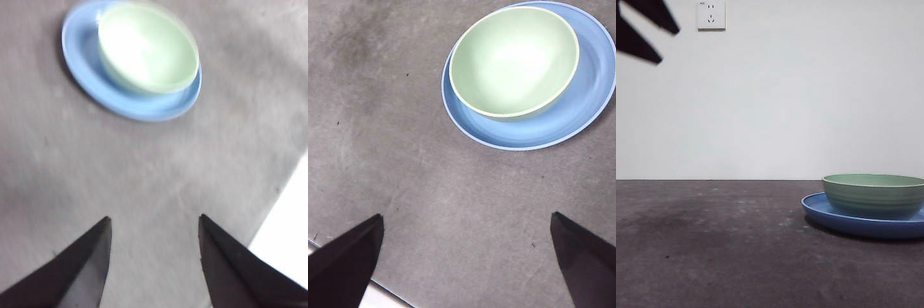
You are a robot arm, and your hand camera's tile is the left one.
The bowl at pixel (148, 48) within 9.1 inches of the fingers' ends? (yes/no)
no

